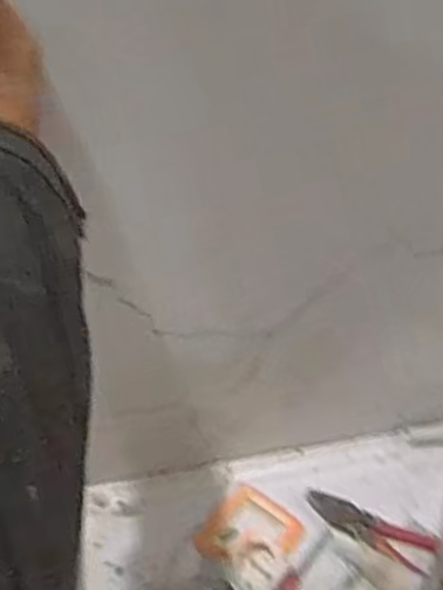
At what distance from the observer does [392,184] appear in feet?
1.84

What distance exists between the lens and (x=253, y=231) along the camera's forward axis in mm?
581

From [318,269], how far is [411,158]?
0.417 ft

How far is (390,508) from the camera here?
0.72m

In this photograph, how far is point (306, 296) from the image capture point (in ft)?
2.07

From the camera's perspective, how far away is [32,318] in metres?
0.34

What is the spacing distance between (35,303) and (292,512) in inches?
17.88

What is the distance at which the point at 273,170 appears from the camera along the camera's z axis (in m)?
0.56

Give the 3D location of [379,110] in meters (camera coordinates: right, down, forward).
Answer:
(0.118, -0.138, 0.526)

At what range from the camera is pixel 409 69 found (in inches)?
19.76

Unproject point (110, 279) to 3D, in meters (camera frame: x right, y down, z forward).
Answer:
(-0.079, -0.013, 0.554)

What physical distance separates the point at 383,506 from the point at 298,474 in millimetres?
92

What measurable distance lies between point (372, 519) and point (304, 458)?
100mm

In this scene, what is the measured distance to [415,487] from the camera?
73.4cm

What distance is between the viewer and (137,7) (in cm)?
43.9

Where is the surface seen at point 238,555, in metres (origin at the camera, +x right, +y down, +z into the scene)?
(0.019, 0.235, 0.676)
